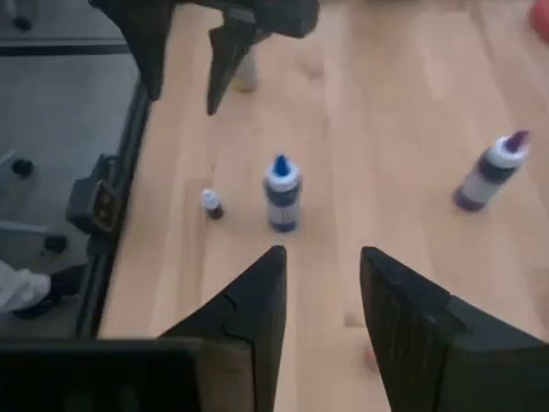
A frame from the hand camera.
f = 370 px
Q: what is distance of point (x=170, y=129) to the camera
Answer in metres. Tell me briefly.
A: Point (x=170, y=129) sits 0.490 metres from the camera.
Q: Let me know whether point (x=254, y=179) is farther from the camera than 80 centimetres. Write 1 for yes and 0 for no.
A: 0
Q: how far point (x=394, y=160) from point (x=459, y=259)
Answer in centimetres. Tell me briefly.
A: The straight-line distance between point (x=394, y=160) and point (x=459, y=259) is 13.7 centimetres.
